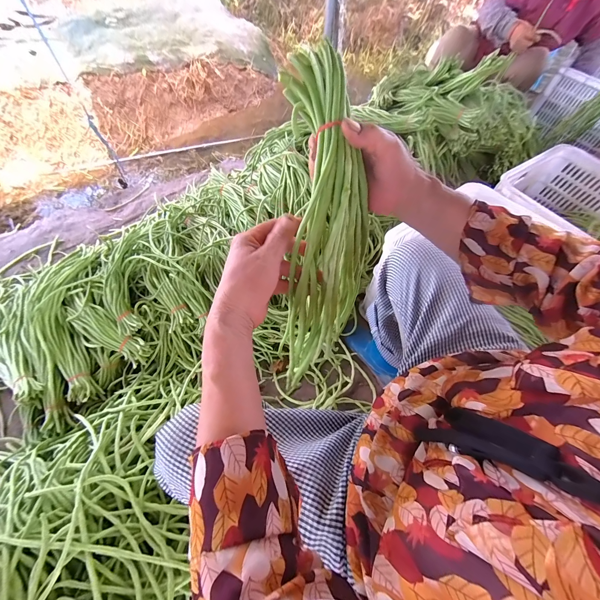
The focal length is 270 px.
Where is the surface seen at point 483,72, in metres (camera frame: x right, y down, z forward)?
(0.556, -0.687, 0.820)

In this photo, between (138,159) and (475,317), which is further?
(138,159)

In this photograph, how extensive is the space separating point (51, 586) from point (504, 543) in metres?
0.682

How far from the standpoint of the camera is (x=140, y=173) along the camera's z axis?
2092 millimetres

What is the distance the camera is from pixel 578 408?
177 millimetres

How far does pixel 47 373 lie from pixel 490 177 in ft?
4.956

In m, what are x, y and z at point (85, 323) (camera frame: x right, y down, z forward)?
(-0.551, 0.060, 0.698)

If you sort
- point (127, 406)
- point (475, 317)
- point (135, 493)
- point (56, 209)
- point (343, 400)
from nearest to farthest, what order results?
1. point (475, 317)
2. point (135, 493)
3. point (127, 406)
4. point (343, 400)
5. point (56, 209)

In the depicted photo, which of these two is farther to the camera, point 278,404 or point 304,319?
point 278,404

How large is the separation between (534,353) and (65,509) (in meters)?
0.777

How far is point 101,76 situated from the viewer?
2.008 meters

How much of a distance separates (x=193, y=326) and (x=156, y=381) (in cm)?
16.4

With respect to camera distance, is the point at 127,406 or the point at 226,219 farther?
the point at 226,219

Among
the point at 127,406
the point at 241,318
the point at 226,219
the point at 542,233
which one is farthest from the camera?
the point at 226,219

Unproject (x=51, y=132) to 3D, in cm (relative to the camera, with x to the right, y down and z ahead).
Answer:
(-181.8, -122.7, 198.6)

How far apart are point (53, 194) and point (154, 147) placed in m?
0.829

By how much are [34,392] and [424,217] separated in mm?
911

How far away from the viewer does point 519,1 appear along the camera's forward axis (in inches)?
47.70

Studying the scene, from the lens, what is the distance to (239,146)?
7.418 ft

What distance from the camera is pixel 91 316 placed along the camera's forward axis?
0.702 meters

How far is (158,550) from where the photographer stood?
0.490m

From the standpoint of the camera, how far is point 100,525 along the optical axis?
506mm

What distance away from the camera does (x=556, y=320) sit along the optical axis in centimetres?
27.4
